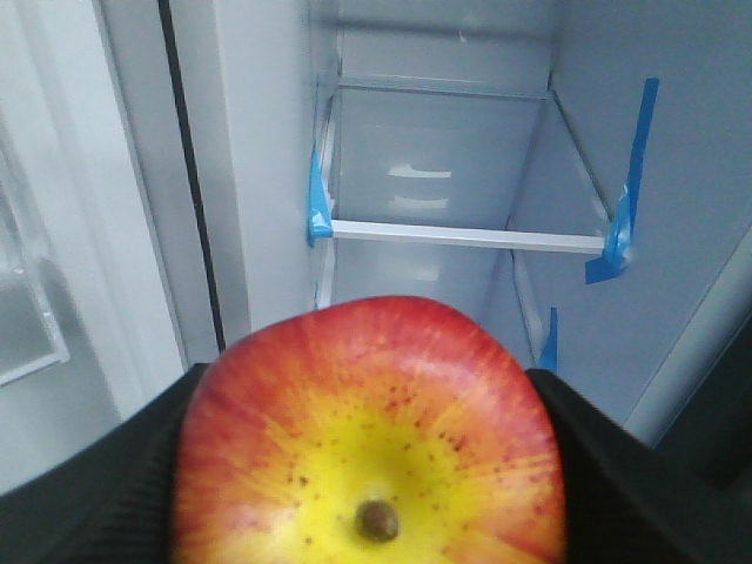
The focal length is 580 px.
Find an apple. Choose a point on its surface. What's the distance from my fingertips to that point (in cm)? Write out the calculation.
Where the fingertips would meet: pixel (375, 411), depth ≈ 12.0 cm
Apple: pixel (369, 429), depth ≈ 8.2 cm
Forward = object depth - fingertip depth = 8.2 - 12.0 = -3.8 cm
Right of the fingertips ≈ -0.1 cm
Down from the fingertips ≈ -0.7 cm
Straight-line distance = sqrt(forward^2 + right^2 + down^2) = sqrt((-3.8)^2 + (-0.1)^2 + (-0.7)^2) = 3.9 cm
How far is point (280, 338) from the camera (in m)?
0.096
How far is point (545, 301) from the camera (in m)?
0.791
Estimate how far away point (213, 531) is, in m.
0.065
